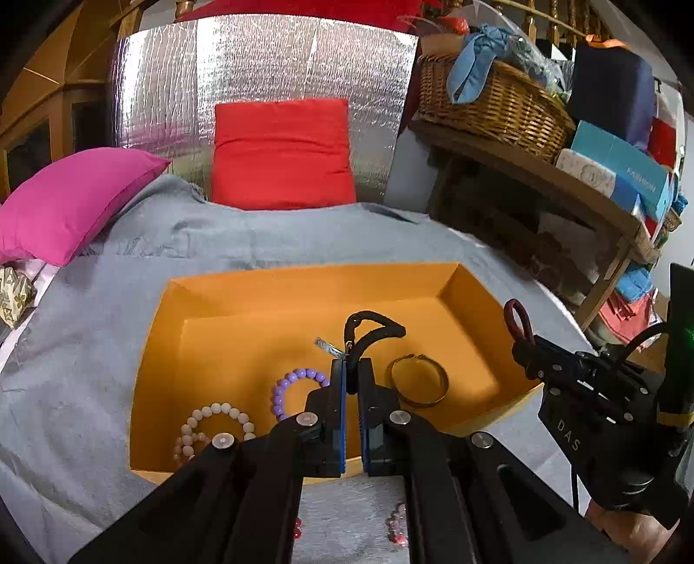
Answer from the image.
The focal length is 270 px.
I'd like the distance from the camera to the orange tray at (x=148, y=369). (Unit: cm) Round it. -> 17
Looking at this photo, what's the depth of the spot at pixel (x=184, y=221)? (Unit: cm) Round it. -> 41
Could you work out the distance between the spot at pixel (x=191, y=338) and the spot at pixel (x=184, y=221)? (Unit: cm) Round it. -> 27
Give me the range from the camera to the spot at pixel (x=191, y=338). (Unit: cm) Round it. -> 26
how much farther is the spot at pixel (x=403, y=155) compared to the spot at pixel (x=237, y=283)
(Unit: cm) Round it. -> 62
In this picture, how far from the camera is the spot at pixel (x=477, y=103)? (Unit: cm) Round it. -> 45
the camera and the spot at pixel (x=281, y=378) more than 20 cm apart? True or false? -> True.
